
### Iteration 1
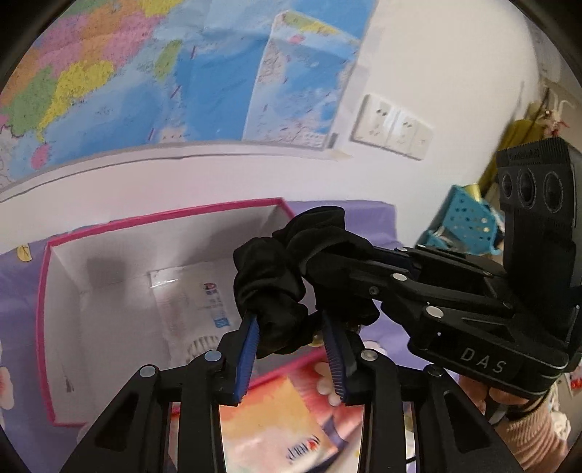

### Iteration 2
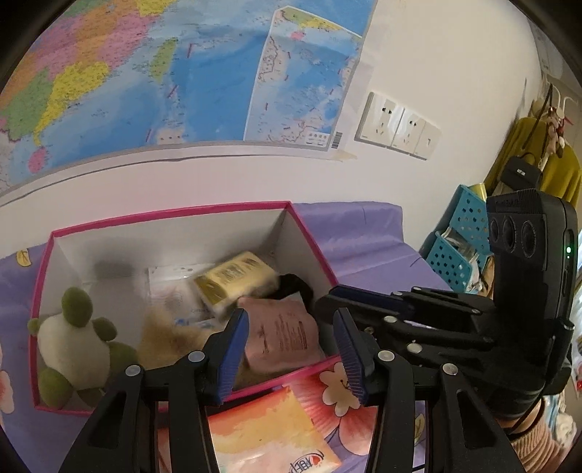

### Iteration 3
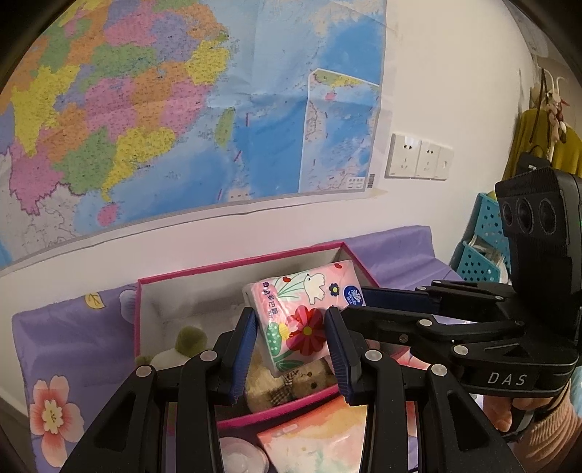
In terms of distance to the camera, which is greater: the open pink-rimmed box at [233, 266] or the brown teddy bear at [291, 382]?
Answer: The open pink-rimmed box.
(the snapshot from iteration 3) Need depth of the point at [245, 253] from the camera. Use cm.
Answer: The camera is 34.8 centimetres from the point at [245, 253].
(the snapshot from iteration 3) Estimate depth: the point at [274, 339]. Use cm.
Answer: I'd estimate 10.9 centimetres.
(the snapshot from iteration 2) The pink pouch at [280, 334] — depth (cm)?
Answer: It's 18.6 centimetres away.
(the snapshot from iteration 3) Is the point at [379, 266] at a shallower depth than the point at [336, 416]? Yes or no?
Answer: no
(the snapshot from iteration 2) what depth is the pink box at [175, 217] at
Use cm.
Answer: Somewhere near 20.0 centimetres.
